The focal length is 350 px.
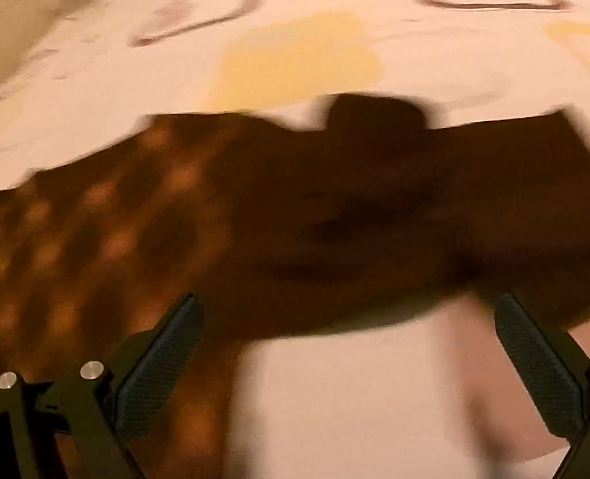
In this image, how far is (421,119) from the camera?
191 millimetres

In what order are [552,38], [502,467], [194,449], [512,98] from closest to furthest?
[502,467] → [194,449] → [512,98] → [552,38]

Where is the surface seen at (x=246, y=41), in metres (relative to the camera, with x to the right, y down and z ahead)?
(-0.068, -0.242, 0.387)

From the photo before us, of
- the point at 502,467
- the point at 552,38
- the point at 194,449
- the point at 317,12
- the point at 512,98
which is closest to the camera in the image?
the point at 502,467

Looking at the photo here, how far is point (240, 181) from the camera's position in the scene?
24.1 centimetres

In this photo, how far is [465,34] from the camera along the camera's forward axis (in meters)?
0.29

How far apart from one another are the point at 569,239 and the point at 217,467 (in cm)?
21.9

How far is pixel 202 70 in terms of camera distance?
1.205 feet

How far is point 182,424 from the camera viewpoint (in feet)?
0.52

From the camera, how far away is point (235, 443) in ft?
0.50

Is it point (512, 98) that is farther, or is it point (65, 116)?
point (65, 116)

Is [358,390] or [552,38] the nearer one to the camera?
[358,390]

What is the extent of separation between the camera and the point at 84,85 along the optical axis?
468mm

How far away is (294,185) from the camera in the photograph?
22.4cm

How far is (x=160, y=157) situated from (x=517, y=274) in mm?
277

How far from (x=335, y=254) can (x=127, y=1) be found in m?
1.12

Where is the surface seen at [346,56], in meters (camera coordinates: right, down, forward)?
(0.047, -0.179, 0.312)

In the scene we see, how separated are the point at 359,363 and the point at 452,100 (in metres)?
0.21

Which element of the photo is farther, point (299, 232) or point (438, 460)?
point (299, 232)

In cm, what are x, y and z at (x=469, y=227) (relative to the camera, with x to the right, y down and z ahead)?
(9.3, -0.5, 17.4)

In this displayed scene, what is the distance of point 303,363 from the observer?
16.9cm

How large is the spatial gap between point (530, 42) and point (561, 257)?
267mm

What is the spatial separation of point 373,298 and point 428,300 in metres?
0.03
